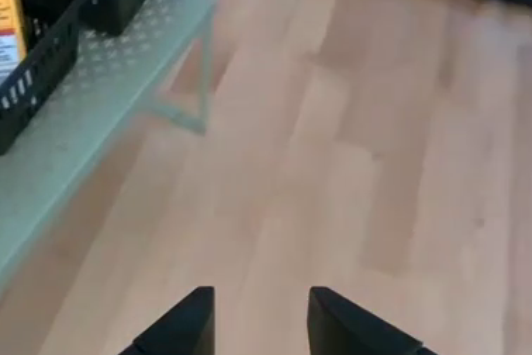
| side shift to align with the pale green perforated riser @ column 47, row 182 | Left: 10.9 cm |
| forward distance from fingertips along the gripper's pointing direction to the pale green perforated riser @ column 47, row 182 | 15.9 cm |
